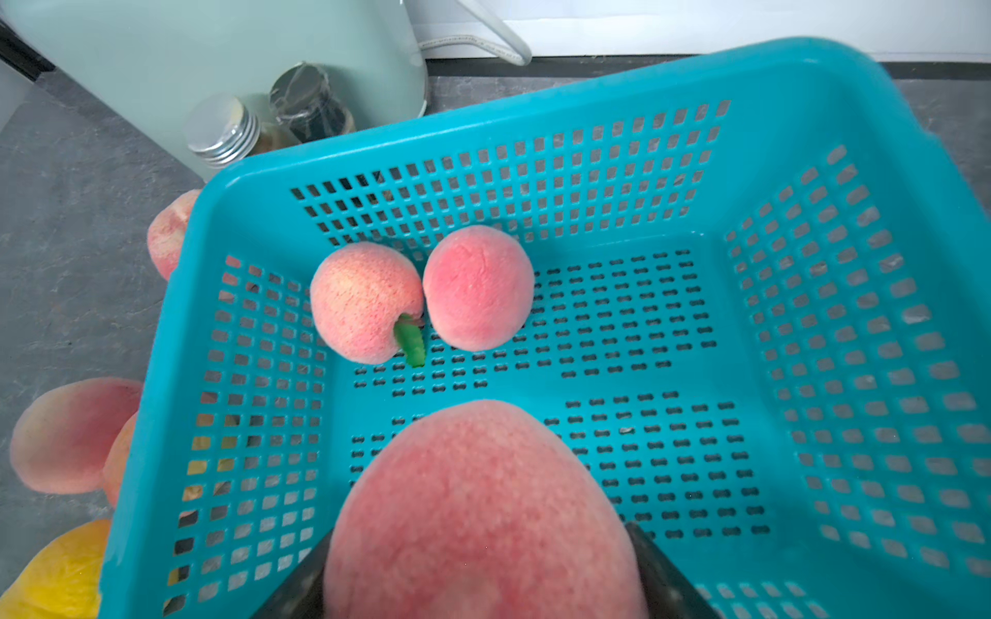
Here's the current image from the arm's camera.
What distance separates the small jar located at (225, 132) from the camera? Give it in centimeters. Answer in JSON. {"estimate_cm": 20.0}
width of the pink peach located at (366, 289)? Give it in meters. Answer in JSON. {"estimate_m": 0.057}
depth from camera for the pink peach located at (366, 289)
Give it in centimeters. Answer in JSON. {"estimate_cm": 20.4}
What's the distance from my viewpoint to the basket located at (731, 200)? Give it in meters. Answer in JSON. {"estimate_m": 0.218}
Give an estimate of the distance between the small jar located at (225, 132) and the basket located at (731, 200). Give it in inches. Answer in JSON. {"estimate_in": 12.1}
